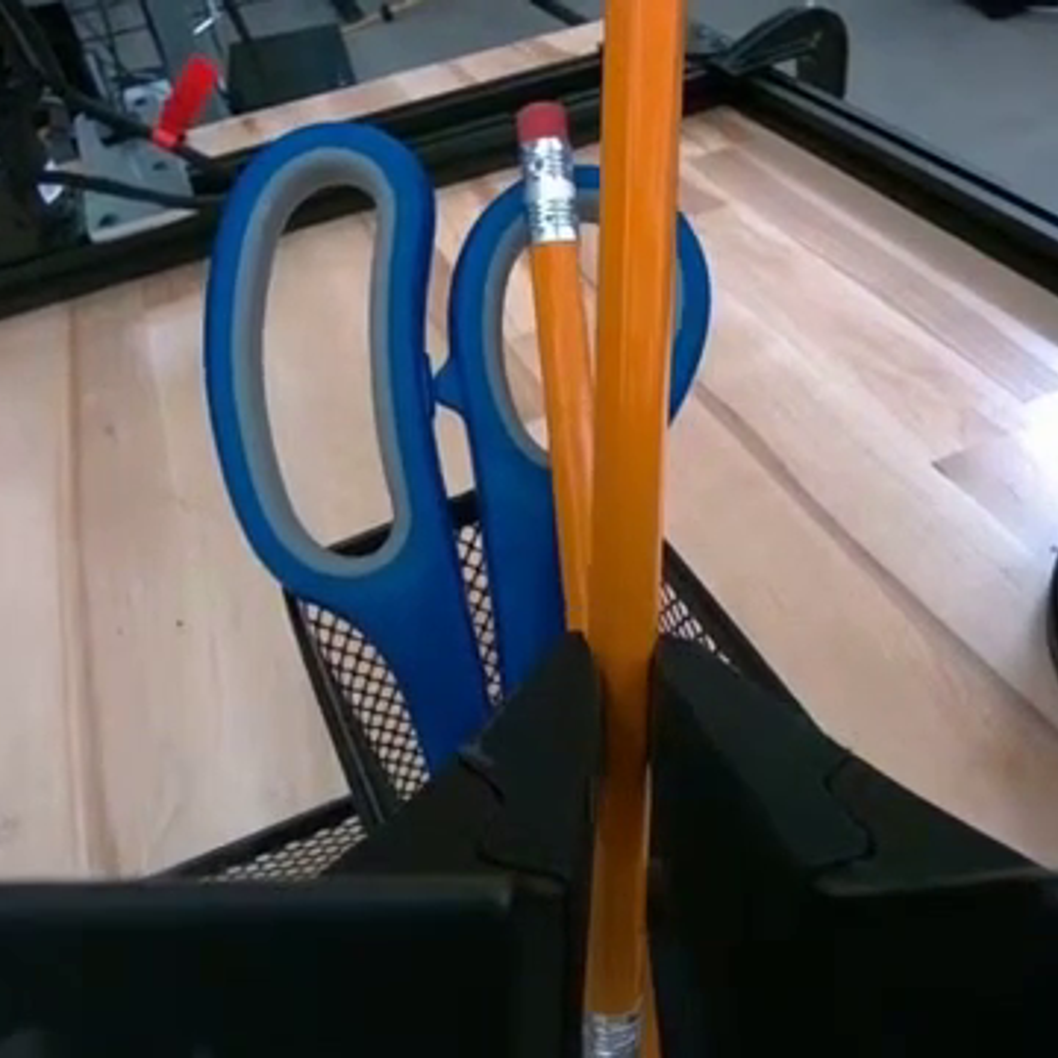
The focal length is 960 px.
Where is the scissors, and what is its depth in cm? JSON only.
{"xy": [392, 589], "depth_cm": 13.7}
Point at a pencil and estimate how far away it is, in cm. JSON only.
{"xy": [542, 130], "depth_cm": 13.1}
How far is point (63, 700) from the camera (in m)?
0.265
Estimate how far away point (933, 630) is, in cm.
24.5
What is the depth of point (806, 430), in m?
0.310
